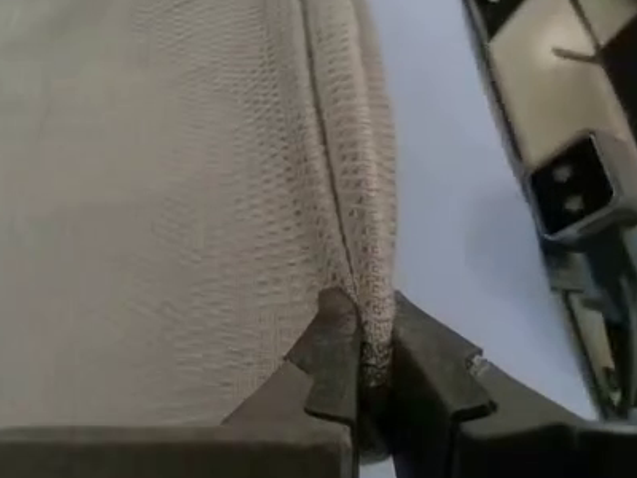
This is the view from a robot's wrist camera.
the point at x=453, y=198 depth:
0.269 m
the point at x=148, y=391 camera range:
0.148 m
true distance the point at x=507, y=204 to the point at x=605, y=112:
2.345 m
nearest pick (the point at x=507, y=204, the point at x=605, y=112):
the point at x=507, y=204
